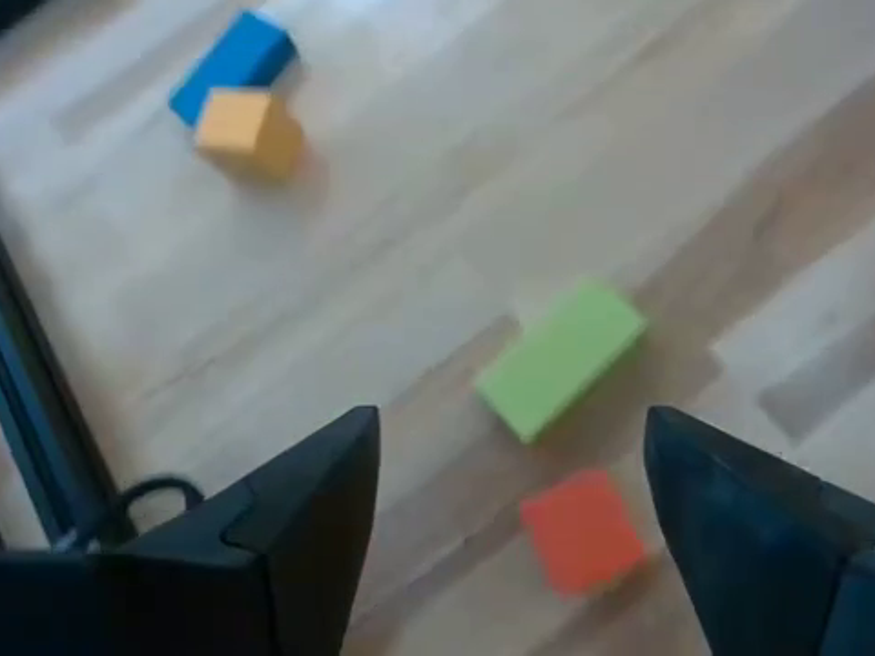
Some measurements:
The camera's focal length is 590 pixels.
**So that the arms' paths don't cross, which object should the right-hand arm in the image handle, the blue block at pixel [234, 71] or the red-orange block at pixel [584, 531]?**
The red-orange block

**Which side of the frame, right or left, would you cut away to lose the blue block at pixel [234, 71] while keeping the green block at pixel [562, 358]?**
Left

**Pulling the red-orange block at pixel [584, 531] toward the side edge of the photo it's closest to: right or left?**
Right

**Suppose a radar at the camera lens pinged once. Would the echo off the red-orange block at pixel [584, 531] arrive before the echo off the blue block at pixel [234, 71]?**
Yes

